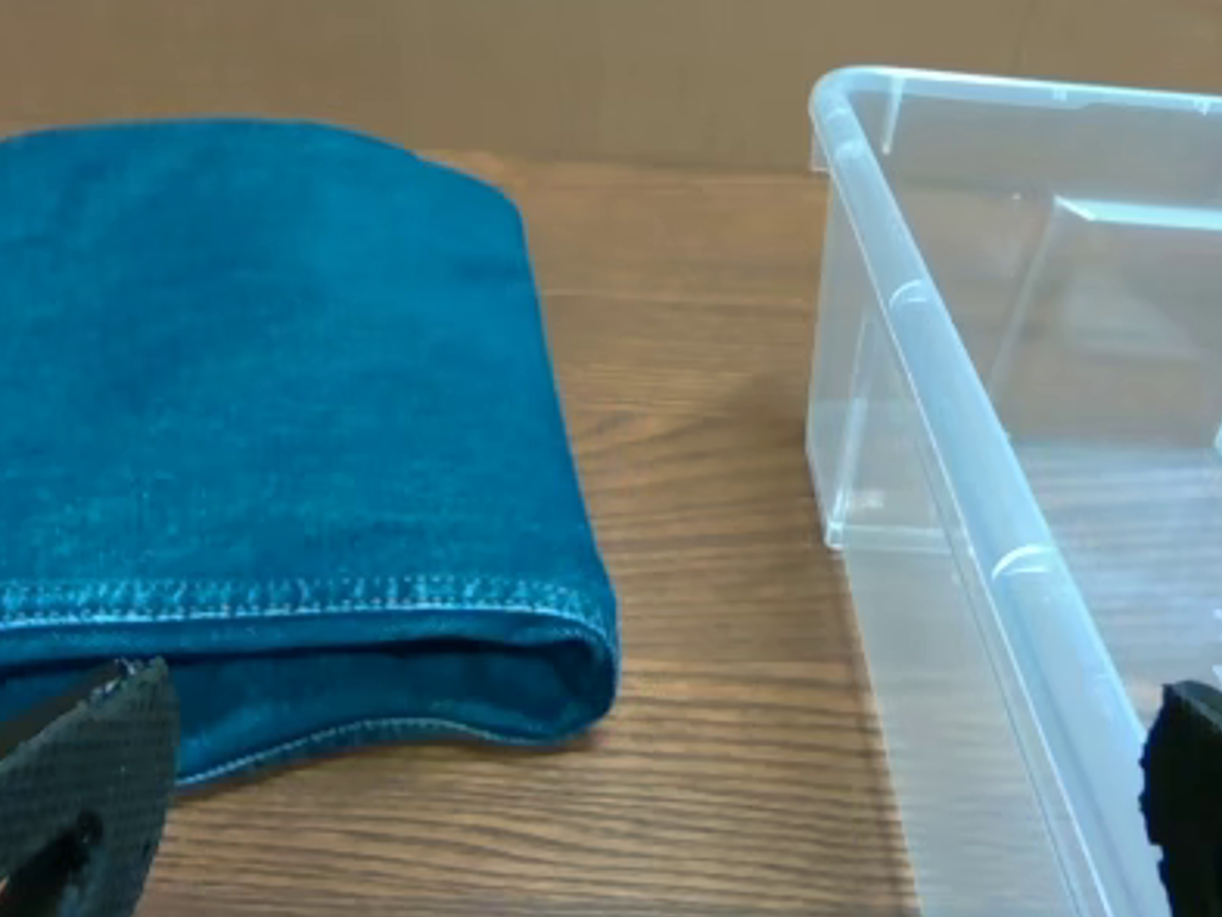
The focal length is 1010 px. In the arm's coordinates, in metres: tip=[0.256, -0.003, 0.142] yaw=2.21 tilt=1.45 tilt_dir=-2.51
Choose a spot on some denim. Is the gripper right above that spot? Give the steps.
Denim: at (172, 439)
Spot straight below the gripper: below the image
Offset right in the image: about -0.122 m
Offset up in the image: about 0.156 m
Image right, in the arm's axes = (cos(yaw), sin(yaw)) = (cos(2.21), sin(2.21)) = (-0.597, 0.803)
Image up, in the arm's axes = (-sin(yaw), cos(yaw)) = (-0.803, -0.597)
Move = offset right * image right + offset up * image up = -0.122 * (-0.597, 0.803) + 0.156 * (-0.803, -0.597) = (-0.052, -0.191) m
Goal = tip + move = (0.256, -0.003) + (-0.052, -0.191) = (0.204, -0.194) m
Distance to move = sqrt((-0.052)^2 + (-0.191)^2) = 0.198 m
Lined up (within 0.02 m)? 0.198 >= 0.02, so no
